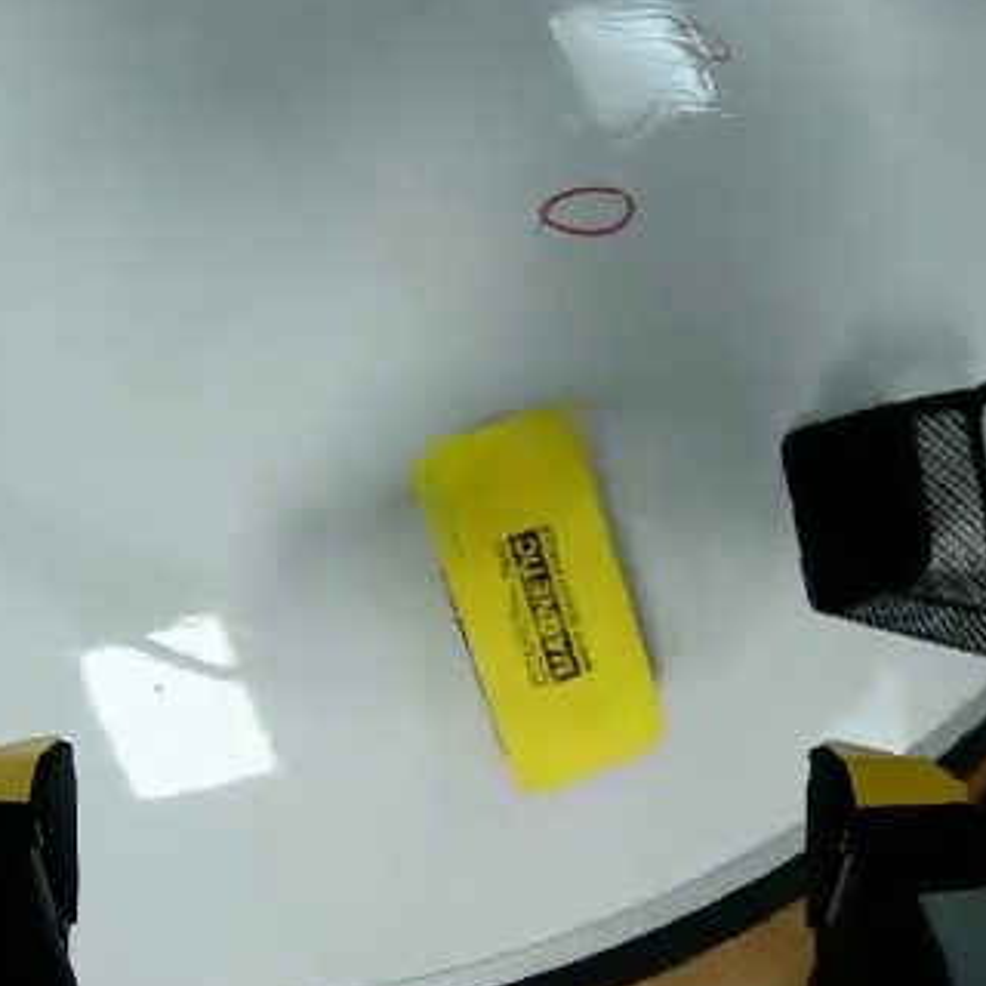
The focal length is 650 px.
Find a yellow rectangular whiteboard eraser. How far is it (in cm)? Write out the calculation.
Pixel: (509, 503)
Opposite edges: (463, 625), (621, 574)
Span in the image = sqrt((621 - 463)^2 + (625 - 574)^2) = 166 px
Real span: about 4.8 cm
Distance from the camera = focal length * real span / span in the image = 650 * 4.8 / 166 = 18.8 cm
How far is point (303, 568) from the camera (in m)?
0.20
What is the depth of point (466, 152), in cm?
21.3
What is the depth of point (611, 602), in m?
0.18
